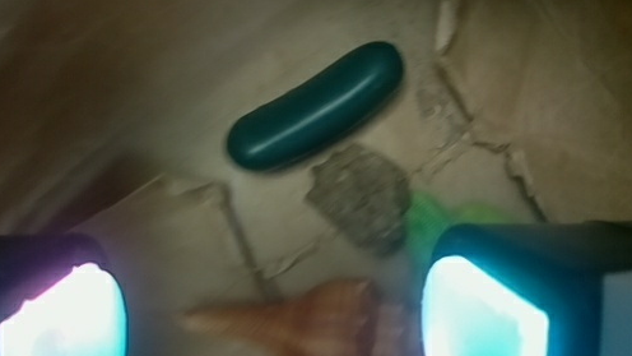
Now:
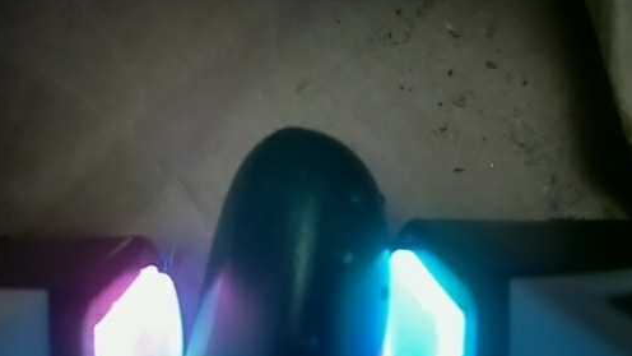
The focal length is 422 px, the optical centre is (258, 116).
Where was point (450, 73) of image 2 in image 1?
[391, 23]
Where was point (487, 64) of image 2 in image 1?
[408, 22]
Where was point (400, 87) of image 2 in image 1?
[369, 25]
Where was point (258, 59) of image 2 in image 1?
[312, 3]
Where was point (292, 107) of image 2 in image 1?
[323, 26]
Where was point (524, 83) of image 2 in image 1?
[421, 33]
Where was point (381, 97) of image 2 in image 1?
[360, 28]
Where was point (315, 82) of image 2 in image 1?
[334, 17]
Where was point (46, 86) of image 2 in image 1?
[229, 2]
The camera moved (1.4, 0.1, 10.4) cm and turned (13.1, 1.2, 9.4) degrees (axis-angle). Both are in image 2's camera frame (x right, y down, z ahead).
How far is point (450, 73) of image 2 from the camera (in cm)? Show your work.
Same point in image 1: (391, 23)
Lens distortion: small
Corrected for the turn = (391, 23) rotated by (-13.1, -1.2, -9.4) degrees = (369, 102)
Parallax in x = 369 - 450 = -81 px
Pixels from centre = 369 - 258 = 111 px
Depth = (focal length * move right - pixels from centre * move ahead) / parallax = (422 * 1.4 - 111 * 10.4) / (-81) = (590.8 - 1154.4) / (-81) = -563.6 / (-81) = 7.0 cm
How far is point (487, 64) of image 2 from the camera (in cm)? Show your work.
Same point in image 1: (408, 22)
Lens distortion: small
Corrected for the turn = (408, 22) rotated by (-13.1, -1.2, -9.4) degrees = (385, 98)
Parallax in x = 385 - 487 = -102 px
Pixels from centre = 385 - 258 = 127 px
Depth = (focal length * move right - pixels from centre * move ahead) / parallax = (422 * 1.4 - 127 * 10.4) / (-102) = (590.8 - 1320.8) / (-102) = -730 / (-102) = 7.2 cm
